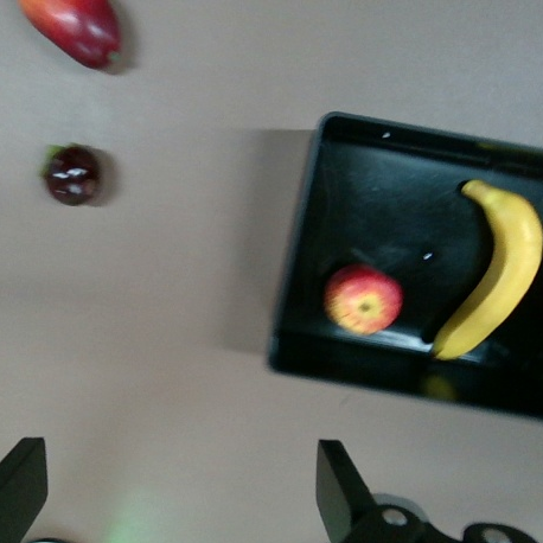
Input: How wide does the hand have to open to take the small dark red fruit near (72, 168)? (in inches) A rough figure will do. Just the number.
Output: 2
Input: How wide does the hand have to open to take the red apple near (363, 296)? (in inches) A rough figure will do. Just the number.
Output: 3
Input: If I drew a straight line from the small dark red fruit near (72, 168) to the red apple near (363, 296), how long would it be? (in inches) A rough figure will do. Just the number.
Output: 12
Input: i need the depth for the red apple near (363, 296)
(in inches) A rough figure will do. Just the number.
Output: 18
